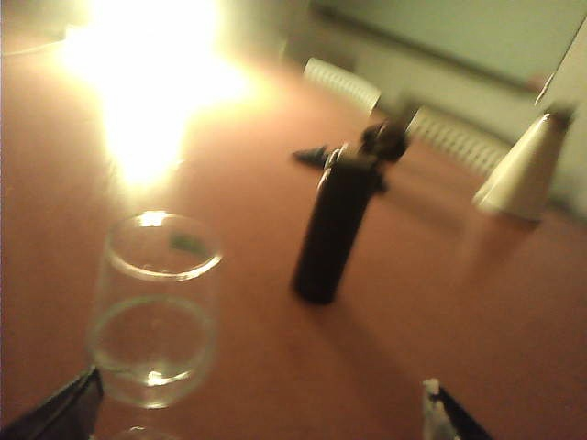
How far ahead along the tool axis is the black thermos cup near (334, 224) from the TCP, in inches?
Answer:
Approx. 14.2 inches
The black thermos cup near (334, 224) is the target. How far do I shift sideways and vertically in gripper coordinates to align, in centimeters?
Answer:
Right 4.5 centimeters, down 16.1 centimeters
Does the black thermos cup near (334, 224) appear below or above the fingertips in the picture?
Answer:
Above
